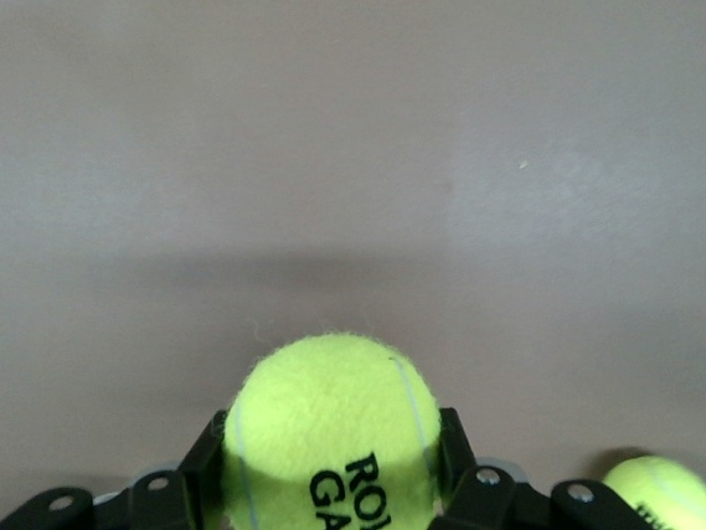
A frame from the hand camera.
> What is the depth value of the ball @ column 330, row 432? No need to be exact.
The z-distance from the camera to the ball @ column 330, row 432 is 117 mm.
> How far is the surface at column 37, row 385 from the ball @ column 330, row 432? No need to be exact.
The 3D distance between the surface at column 37, row 385 and the ball @ column 330, row 432 comes to 405 mm.
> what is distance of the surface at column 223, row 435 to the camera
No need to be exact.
From where the picture was taken, the surface at column 223, row 435 is about 139 mm away.
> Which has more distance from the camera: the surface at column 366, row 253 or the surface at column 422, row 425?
Between the surface at column 366, row 253 and the surface at column 422, row 425, the one that lies farther from the camera is the surface at column 366, row 253.
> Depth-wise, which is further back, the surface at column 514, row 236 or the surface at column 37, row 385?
Between the surface at column 514, row 236 and the surface at column 37, row 385, the object deeper in the scene is the surface at column 37, row 385.
